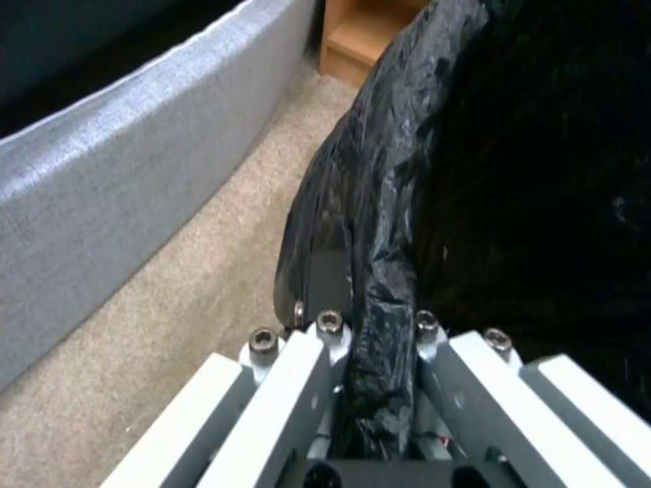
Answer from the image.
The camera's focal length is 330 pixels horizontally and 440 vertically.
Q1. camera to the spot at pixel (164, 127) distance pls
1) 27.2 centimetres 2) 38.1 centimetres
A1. 2

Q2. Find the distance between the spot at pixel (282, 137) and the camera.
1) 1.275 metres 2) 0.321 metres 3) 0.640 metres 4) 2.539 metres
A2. 3

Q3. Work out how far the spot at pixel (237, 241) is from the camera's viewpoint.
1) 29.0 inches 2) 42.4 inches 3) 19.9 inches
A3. 3

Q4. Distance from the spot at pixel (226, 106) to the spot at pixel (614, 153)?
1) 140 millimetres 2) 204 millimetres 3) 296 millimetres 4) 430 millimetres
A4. 4

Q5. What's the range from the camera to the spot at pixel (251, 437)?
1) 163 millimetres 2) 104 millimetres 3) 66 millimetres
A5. 3

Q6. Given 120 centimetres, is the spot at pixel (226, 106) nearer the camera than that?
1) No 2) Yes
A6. 2

